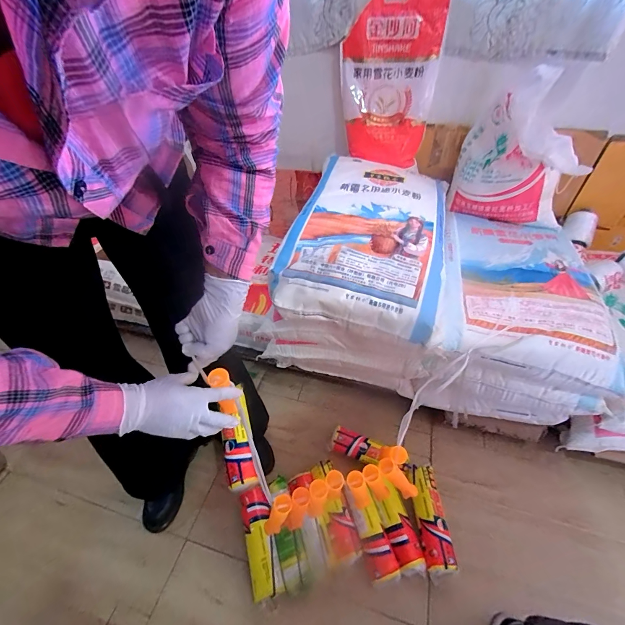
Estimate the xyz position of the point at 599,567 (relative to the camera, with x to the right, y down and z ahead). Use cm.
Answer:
(66.8, 59.3, 72.9)

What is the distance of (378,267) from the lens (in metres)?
0.71

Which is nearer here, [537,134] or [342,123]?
[537,134]

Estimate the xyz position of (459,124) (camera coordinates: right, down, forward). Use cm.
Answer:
(47.9, -61.2, 102.1)

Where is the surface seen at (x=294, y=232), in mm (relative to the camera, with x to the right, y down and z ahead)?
(-48, -212, 826)

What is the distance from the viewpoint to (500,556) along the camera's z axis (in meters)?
0.75

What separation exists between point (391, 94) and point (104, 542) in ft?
4.92

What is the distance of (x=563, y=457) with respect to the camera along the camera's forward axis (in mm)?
887

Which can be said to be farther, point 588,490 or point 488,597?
point 588,490

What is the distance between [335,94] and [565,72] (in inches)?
25.29

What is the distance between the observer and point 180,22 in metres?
0.19

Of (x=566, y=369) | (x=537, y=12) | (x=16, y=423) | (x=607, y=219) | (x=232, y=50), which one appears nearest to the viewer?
(x=232, y=50)

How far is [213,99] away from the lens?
0.29 m

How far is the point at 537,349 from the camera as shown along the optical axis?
693 millimetres

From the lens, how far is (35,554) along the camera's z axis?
2.507ft

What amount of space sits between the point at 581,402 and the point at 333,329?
1.954ft

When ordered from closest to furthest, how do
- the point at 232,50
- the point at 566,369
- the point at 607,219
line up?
the point at 232,50
the point at 566,369
the point at 607,219

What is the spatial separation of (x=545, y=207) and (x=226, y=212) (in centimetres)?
105.7

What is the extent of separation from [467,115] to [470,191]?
235mm

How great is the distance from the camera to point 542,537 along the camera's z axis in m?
0.78

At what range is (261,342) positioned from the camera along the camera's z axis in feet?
3.40

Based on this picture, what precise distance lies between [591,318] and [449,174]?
640 millimetres

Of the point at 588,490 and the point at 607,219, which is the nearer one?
the point at 588,490
